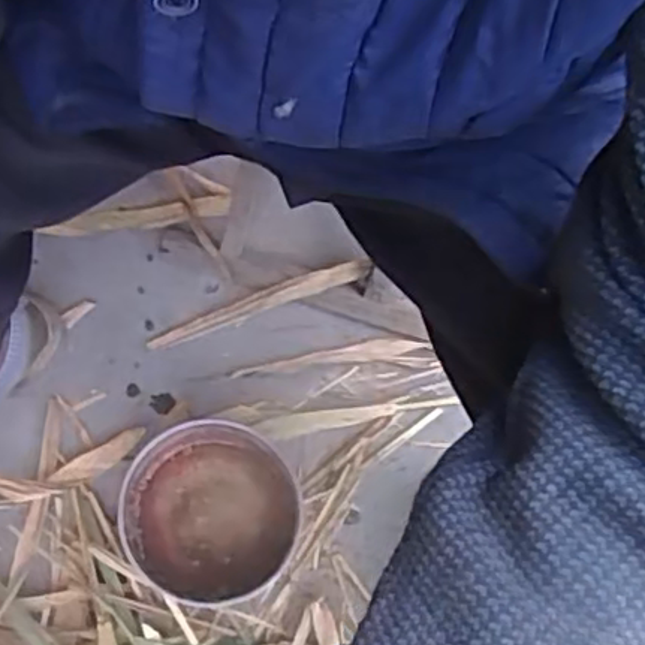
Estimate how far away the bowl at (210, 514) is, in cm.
78.0
